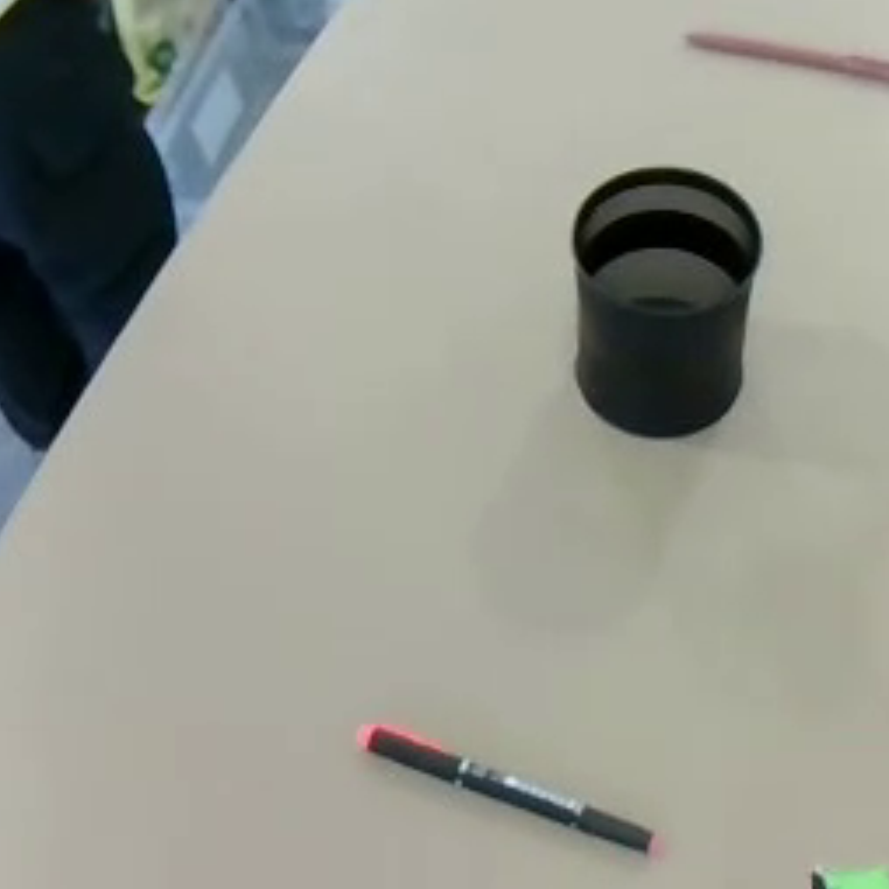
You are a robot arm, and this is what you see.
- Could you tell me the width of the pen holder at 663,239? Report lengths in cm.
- About 7.2 cm.
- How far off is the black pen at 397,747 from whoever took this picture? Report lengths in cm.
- About 54.1 cm.
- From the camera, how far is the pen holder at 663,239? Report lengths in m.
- About 0.570 m.
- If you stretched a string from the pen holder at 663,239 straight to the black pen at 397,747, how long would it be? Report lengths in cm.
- About 26.2 cm.
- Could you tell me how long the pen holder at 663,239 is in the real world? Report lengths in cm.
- About 12.5 cm.
